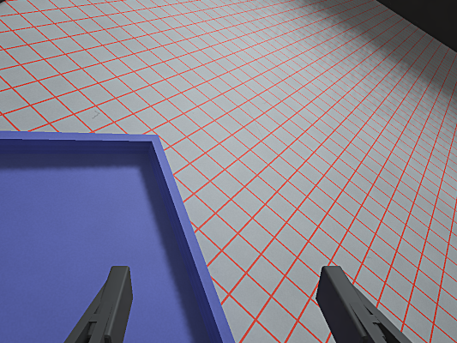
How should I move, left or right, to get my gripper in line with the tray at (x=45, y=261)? left
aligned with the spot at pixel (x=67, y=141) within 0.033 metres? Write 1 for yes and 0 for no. 0
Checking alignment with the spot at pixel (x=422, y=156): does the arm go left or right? Right for the spot at pixel (x=422, y=156).
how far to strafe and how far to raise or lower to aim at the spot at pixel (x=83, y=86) That's 0.080 metres left and 0.047 metres up.
